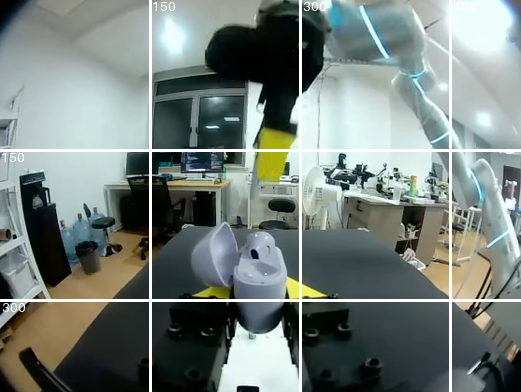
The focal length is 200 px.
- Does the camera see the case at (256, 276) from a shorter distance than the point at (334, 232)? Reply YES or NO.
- YES.
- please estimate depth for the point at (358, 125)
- 2.57 m.
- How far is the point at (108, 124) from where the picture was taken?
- 1.98 m.
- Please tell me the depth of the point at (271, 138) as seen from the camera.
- 0.14 m.
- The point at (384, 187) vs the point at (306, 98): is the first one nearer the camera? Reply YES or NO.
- YES.
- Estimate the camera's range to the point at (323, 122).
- 2.68 m.
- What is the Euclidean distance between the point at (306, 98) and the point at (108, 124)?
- 2.89 m.
